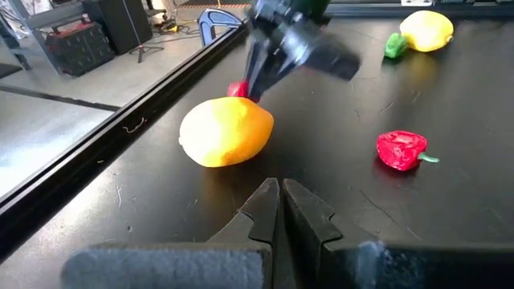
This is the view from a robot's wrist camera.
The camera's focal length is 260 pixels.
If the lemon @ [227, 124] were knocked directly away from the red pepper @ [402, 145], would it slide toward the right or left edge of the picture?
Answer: left
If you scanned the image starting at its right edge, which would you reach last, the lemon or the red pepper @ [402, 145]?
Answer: the lemon
